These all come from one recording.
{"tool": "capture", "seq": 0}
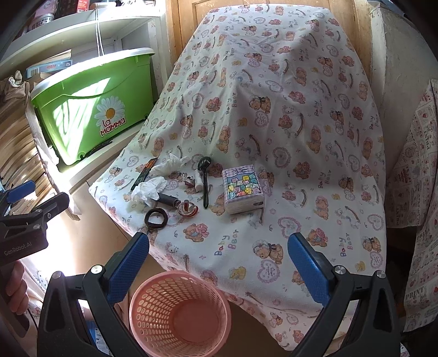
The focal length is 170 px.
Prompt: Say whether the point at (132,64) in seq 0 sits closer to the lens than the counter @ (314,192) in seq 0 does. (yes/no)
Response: No

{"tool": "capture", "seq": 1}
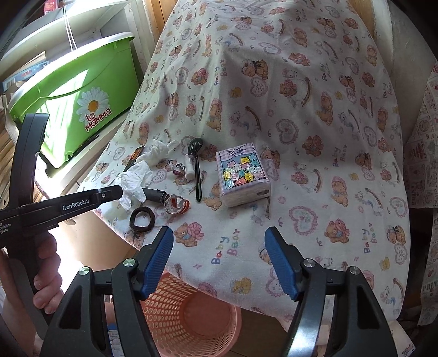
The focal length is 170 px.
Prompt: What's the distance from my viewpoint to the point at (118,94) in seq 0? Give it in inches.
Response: 16.1 inches

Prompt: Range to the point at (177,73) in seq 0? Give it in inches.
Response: 15.6 inches

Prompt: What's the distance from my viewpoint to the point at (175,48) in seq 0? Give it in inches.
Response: 19.0 inches

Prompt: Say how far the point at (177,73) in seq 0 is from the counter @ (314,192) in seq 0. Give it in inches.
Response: 18.1 inches

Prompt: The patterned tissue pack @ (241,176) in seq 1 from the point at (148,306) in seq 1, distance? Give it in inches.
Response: 15.6 inches

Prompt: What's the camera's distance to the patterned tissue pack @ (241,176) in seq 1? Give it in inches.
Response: 7.0 inches

